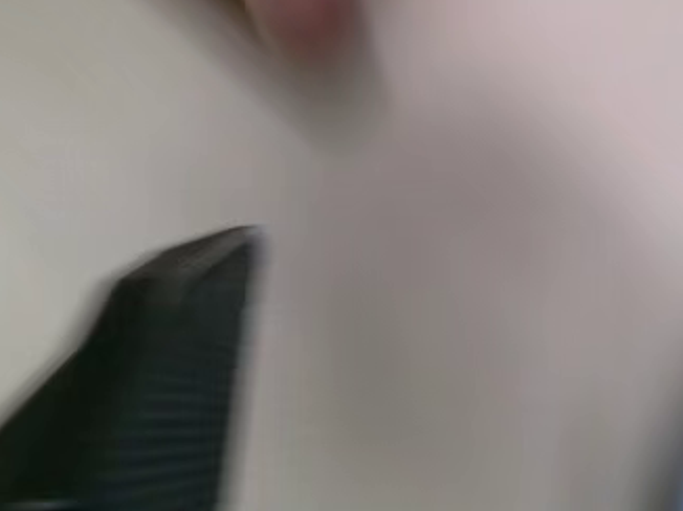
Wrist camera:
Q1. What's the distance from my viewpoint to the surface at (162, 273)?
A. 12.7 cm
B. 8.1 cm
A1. B

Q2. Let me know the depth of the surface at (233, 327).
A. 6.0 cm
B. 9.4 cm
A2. B

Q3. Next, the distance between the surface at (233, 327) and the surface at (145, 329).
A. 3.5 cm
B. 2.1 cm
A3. B

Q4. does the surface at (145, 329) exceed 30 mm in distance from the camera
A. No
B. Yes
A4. B

